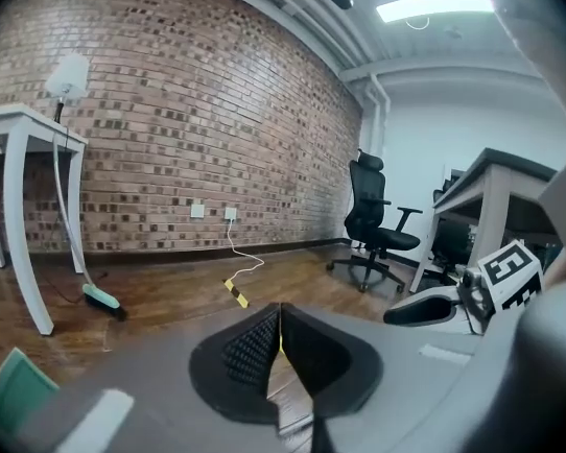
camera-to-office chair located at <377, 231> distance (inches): 42.5
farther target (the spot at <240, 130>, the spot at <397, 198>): spot at <397, 198>
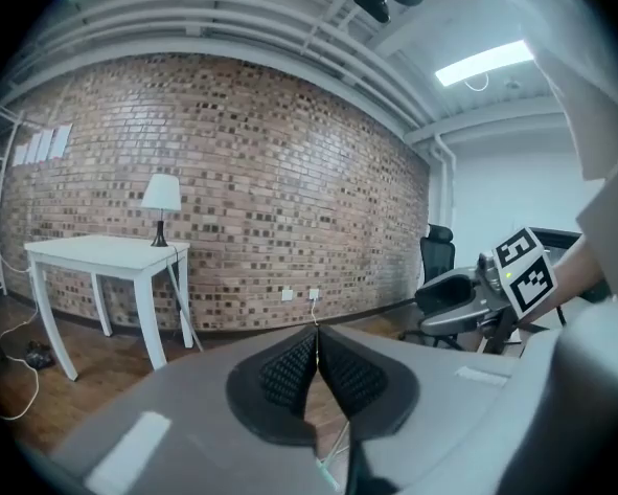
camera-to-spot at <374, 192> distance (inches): 63.2
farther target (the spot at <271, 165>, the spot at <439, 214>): spot at <439, 214>
